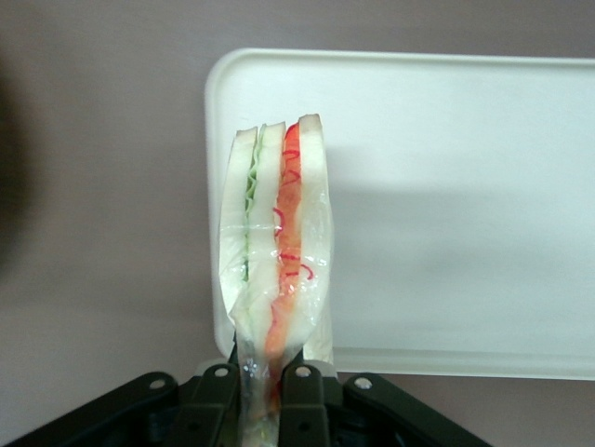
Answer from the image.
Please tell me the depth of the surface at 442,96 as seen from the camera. 0.270 meters
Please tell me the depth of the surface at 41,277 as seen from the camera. 0.317 meters
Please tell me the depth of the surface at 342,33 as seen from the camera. 0.261 meters
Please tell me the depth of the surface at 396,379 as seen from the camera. 0.340 meters
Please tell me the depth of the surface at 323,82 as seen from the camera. 0.269 meters
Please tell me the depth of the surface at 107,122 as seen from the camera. 0.279 meters
